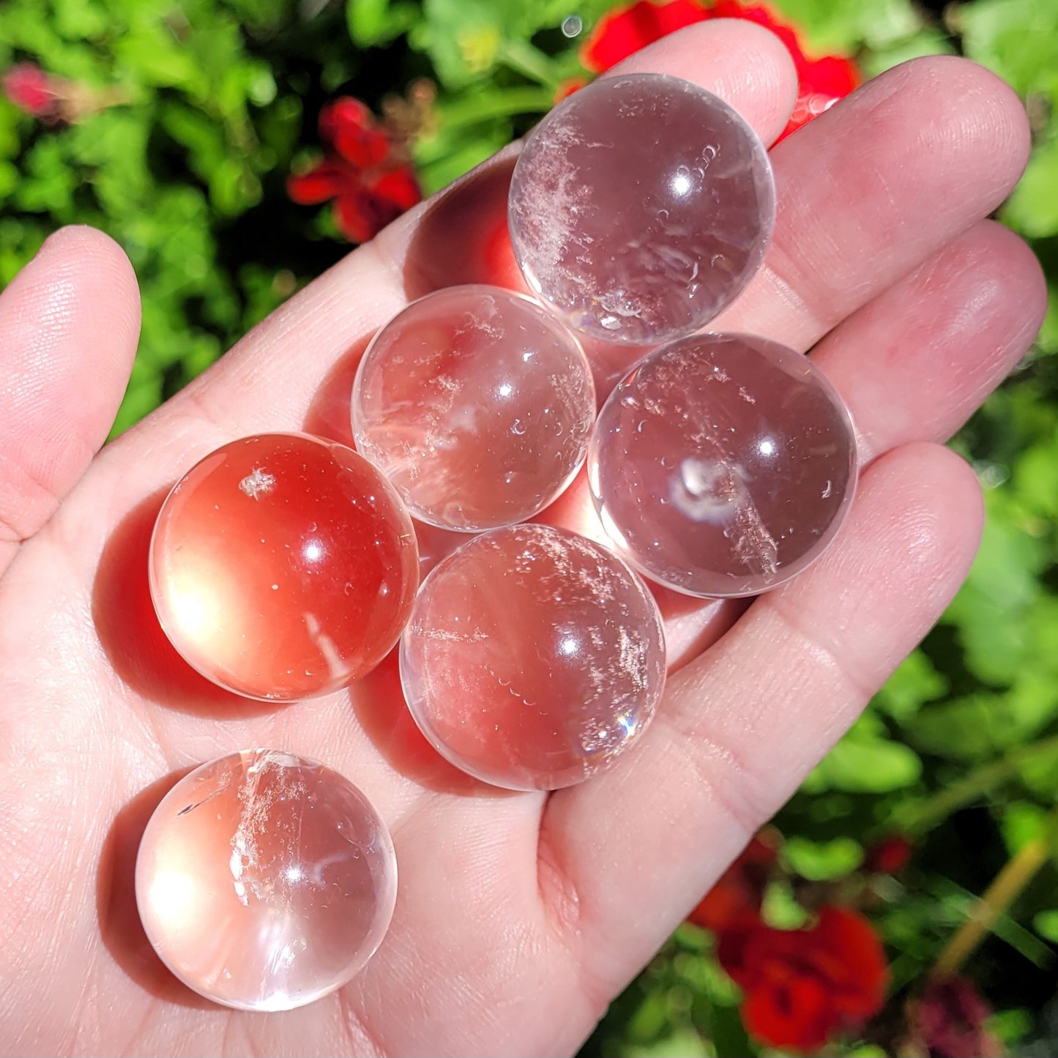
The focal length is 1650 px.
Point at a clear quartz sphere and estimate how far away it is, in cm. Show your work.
Location: (641, 207)
Endpoints: (567, 322), (713, 95)
Size in pixels = √((713 - 567)² + (322 - 95)²) = 270 px
Real size ≈ 3.1 cm
Distance = focal length × real size / size in pixels = 1650 × 3.1 / 270 = 18.9 cm
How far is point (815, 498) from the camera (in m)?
0.191
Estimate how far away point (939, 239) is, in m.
0.208
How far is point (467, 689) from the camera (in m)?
0.189
